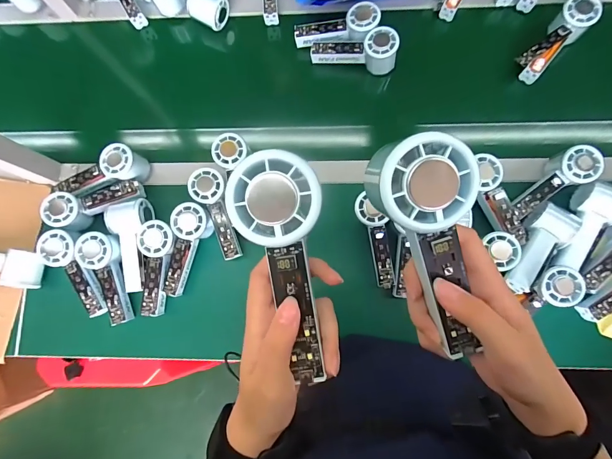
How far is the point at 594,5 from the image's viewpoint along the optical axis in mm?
559

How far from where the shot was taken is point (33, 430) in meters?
1.18

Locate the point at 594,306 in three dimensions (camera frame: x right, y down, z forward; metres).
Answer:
(0.429, 0.115, 0.516)

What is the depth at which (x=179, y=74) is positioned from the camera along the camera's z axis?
1.01 metres

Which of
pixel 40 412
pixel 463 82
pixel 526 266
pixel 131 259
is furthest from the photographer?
pixel 40 412

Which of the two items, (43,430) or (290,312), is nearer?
(290,312)

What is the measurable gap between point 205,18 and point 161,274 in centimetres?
46.4

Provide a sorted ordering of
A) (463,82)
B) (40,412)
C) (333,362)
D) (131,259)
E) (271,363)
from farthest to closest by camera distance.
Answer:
(40,412)
(463,82)
(131,259)
(333,362)
(271,363)

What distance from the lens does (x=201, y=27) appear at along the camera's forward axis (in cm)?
70.4

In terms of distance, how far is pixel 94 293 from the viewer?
55.5 centimetres

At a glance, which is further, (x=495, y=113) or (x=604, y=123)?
(x=495, y=113)

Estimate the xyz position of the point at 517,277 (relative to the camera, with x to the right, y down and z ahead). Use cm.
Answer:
(30.8, 7.1, 50.5)

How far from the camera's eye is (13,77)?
867mm

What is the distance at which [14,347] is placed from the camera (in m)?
0.58

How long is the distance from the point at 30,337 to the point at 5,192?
0.27 metres

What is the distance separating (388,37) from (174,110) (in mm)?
715

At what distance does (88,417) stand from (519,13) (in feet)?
5.60

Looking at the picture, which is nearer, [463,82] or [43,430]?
[463,82]

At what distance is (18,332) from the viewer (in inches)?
22.97

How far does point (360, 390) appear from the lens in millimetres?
370

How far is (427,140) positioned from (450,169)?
0.071 feet

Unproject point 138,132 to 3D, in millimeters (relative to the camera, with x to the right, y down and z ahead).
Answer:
(-507, -294, 1051)

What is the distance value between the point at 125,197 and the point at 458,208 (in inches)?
21.51
